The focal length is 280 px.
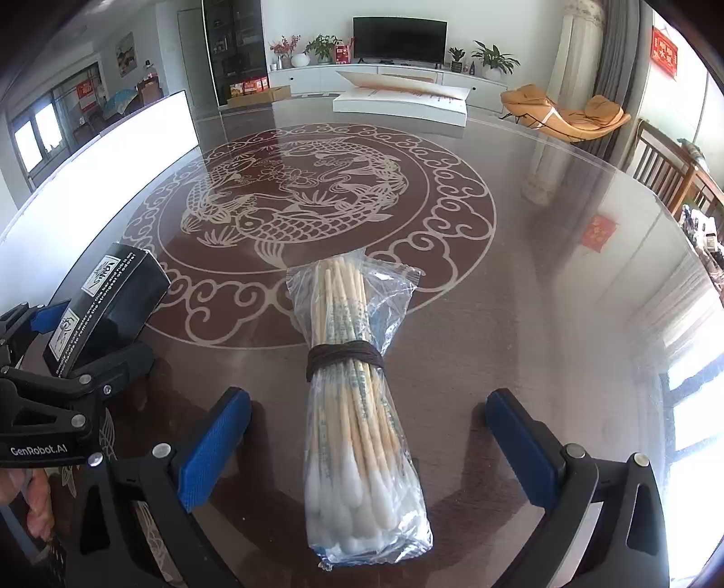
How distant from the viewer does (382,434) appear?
0.256 feet

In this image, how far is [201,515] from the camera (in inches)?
3.22

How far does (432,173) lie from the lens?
23.0cm

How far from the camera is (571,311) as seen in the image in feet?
0.470

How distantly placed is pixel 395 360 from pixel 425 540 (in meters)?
0.081

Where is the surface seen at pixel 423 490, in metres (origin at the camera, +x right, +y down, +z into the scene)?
(0.023, 0.073, 0.094)

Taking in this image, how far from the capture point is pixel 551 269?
163mm

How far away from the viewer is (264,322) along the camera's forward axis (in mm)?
140

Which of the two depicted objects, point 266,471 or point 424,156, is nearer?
point 266,471

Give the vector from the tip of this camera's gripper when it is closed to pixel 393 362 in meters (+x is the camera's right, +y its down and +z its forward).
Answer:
(0.012, -0.013, -0.002)

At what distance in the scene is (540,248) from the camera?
0.573 feet

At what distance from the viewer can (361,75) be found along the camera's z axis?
1.129 feet

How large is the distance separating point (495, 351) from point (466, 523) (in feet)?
0.276

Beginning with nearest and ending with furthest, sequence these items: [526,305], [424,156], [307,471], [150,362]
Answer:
[307,471] < [150,362] < [526,305] < [424,156]

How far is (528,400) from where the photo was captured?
11.4 cm

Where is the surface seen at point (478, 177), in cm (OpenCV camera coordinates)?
(10.9, -12.9, 23.2)

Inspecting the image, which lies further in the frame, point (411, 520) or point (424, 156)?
point (424, 156)

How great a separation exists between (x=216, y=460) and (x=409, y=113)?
1.477 feet

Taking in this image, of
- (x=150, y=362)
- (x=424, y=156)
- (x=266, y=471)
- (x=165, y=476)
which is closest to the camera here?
(x=165, y=476)

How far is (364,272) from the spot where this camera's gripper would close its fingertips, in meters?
0.056

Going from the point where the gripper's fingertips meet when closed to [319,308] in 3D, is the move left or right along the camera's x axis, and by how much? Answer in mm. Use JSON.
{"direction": "left", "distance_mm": 20}

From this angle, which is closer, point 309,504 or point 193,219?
point 309,504

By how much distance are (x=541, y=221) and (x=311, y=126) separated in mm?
311

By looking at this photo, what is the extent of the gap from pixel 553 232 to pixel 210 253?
0.879 feet

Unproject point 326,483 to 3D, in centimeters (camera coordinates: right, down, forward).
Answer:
(-1.1, 4.9, 6.8)

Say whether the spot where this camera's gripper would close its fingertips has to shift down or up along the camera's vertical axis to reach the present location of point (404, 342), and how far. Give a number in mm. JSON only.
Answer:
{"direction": "up", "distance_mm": 21}

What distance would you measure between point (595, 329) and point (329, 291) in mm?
167
